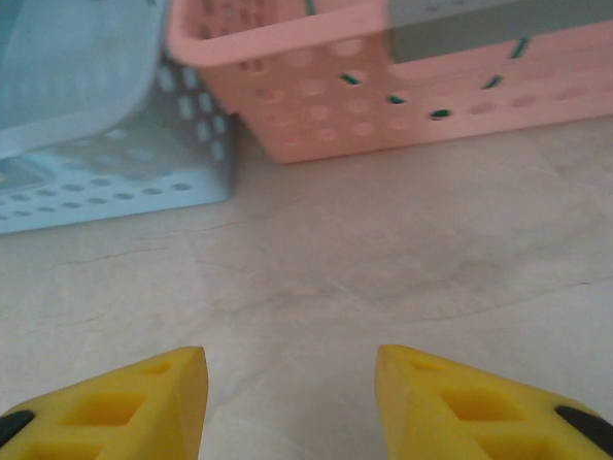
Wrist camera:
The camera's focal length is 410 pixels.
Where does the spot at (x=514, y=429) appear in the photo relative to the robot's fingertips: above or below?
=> Below.
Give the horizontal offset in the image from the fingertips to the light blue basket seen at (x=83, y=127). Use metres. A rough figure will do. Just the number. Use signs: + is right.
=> -0.06
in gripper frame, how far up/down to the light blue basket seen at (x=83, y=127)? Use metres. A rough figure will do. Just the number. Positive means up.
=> 0.04
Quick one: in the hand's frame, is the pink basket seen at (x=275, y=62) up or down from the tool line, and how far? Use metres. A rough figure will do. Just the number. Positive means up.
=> 0.06
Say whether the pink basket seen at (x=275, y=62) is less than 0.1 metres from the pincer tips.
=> Yep.
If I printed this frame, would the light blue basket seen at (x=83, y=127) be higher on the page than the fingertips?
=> Yep.
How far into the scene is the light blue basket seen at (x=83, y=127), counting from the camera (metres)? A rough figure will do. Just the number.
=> 0.12
